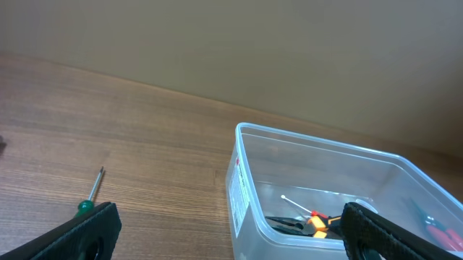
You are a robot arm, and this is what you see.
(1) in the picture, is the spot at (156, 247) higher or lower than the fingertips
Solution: The spot at (156, 247) is lower in the picture.
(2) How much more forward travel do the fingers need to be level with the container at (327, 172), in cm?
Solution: 25.4 cm more.
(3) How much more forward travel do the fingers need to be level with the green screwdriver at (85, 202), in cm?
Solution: 12.5 cm more.
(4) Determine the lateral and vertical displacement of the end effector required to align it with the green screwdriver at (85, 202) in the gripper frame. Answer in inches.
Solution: It's 6.4 in left and 4.4 in down.
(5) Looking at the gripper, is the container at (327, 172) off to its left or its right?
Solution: Right, no doubt.
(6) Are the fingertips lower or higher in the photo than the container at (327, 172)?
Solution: The fingertips are lower in the photo.
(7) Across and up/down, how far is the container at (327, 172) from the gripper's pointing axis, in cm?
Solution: It's 16.1 cm right and 16.6 cm down.
